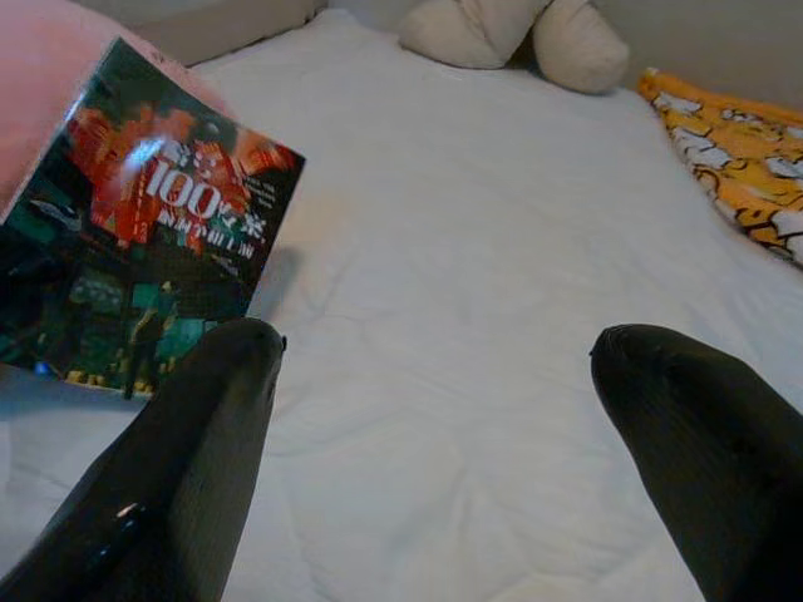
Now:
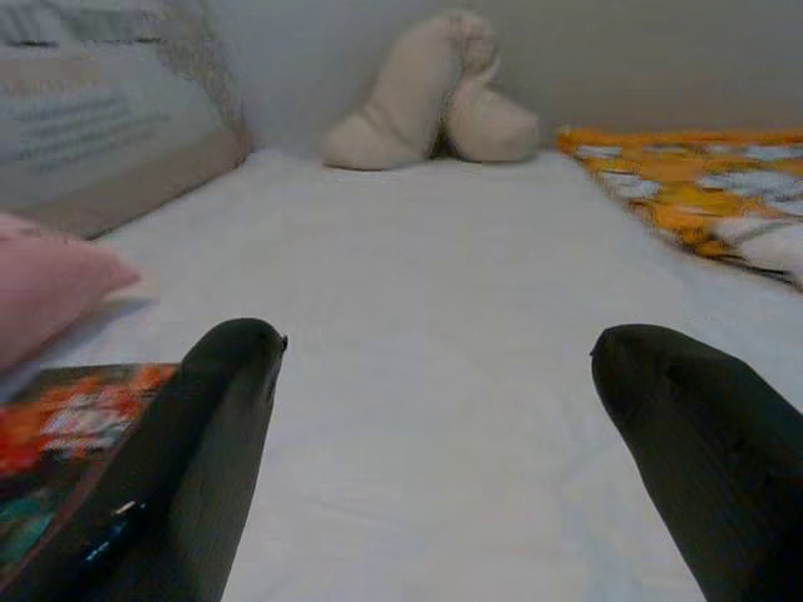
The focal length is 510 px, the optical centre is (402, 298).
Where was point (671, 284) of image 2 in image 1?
[720, 260]
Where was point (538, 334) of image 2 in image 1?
[596, 276]
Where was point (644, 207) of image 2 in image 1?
[710, 177]
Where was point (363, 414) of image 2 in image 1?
[441, 310]
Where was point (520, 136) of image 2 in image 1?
[606, 67]
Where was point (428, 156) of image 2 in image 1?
[508, 63]
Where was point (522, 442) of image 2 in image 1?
[573, 366]
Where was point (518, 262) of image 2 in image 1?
[585, 203]
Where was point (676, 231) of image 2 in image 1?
[735, 210]
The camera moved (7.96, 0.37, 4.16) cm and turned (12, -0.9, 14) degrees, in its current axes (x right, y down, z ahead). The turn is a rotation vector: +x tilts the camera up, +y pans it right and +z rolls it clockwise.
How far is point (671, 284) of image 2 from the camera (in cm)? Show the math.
In image 1: (720, 260)
Lens distortion: small
With the camera's turn undone = (720, 260) rotated by (-12, 0.9, -14) degrees = (722, 289)
Disparity in x = 722 - 671 = 51 px
Pixels from centre = 722 - 402 = 320 px
Depth = (focal length * move right - pixels from centre * move ahead) / disparity = (510 * 7.96 - 320 * 4.16) / 51 = (4059.6 - 1331.2) / 51 = 2728.4 / 51 = 53.5 cm
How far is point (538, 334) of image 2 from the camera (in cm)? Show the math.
In image 1: (596, 276)
Lens distortion: small
With the camera's turn undone = (596, 276) rotated by (-12, 0.9, -14) degrees = (608, 335)
Disparity in x = 608 - 538 = 70 px
Pixels from centre = 608 - 402 = 206 px
Depth = (focal length * move right - pixels from centre * move ahead) / disparity = (510 * 7.96 - 206 * 4.16) / 70 = (4059.6 - 856.96) / 70 = 3202.64 / 70 = 45.8 cm
